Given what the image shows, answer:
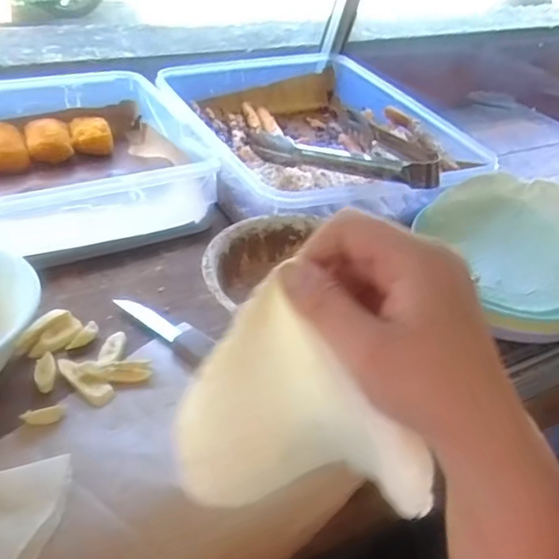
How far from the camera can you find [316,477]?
0.375m

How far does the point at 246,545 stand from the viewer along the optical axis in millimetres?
368

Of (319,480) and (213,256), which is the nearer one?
(319,480)

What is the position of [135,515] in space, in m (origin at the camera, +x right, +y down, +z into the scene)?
(-0.086, 0.141, 0.352)

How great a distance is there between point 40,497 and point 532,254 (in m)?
0.454

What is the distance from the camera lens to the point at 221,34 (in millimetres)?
875

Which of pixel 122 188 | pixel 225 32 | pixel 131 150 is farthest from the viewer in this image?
pixel 225 32

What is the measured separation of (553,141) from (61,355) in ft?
2.991

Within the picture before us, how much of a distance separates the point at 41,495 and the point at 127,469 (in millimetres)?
51

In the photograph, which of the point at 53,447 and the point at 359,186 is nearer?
the point at 53,447

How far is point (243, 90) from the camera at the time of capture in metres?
0.820

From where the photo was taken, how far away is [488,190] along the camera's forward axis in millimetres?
583

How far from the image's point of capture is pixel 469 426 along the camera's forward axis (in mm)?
233

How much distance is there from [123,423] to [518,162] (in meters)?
0.785

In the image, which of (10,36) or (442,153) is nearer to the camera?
(442,153)

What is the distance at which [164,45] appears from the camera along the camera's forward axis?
809 millimetres

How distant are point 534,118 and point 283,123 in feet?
1.715

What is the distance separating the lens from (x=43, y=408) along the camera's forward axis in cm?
40.0

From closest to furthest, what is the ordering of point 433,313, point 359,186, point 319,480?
point 433,313 < point 319,480 < point 359,186

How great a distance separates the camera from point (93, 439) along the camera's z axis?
0.389 metres

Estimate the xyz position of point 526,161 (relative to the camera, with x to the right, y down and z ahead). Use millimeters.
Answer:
(395, -188, 945)

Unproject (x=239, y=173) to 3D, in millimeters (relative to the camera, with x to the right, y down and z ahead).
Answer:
(-38, -100, 557)

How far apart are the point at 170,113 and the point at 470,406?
0.541m
